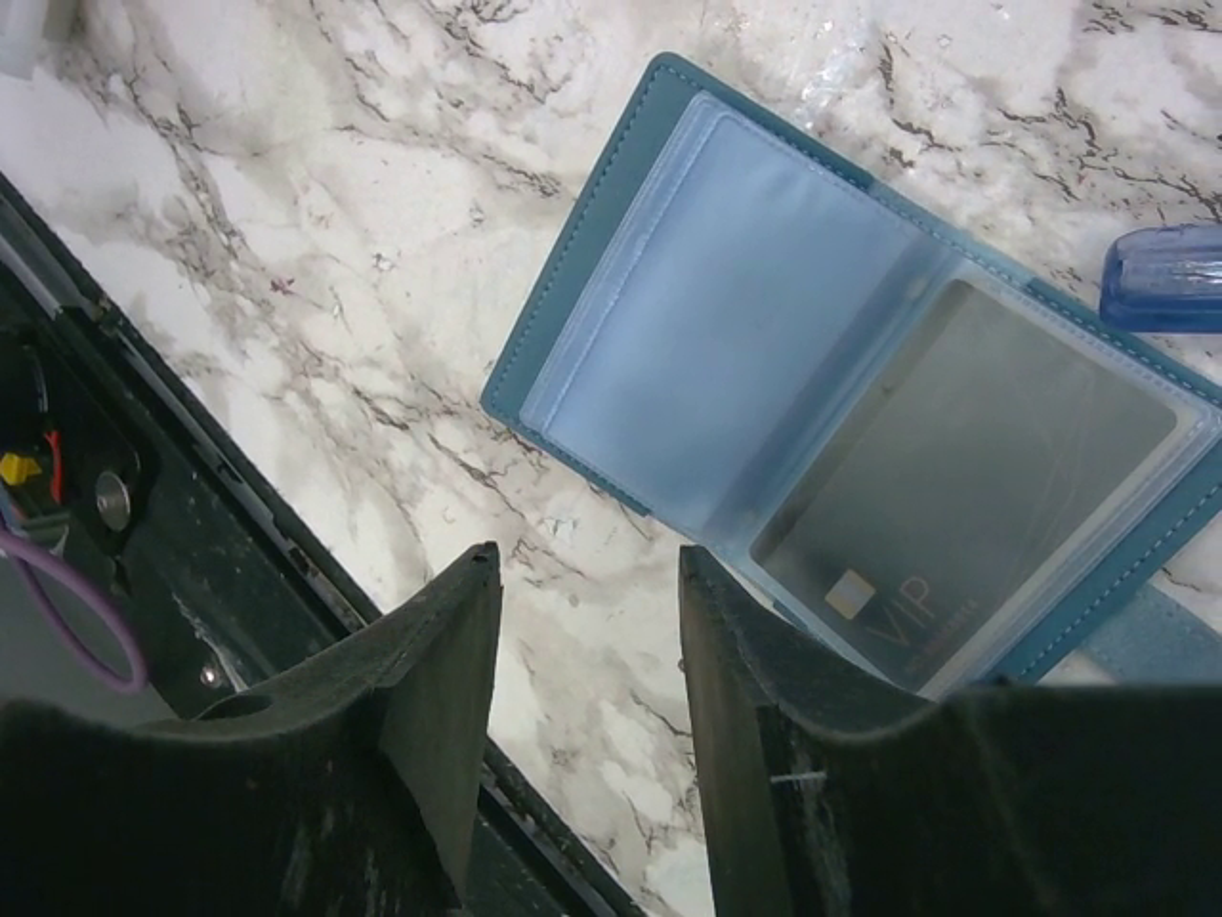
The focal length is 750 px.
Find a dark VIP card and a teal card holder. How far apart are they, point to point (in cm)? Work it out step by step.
Dark VIP card: at (974, 461), depth ≈ 16.8 cm
Teal card holder: at (707, 344), depth ≈ 18.7 cm
Gap in the image plane ≈ 6.5 cm
Depth gap = 18.7 − 16.8 = 1.9 cm
Straight-line distance = √(gap in the image plane² + depth gap²) = √(6.5² + 1.9²) = 6.8 cm
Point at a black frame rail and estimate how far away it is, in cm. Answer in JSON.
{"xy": [226, 493], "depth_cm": 34.0}
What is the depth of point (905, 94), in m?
0.174
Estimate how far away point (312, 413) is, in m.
0.297
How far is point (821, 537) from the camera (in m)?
0.189
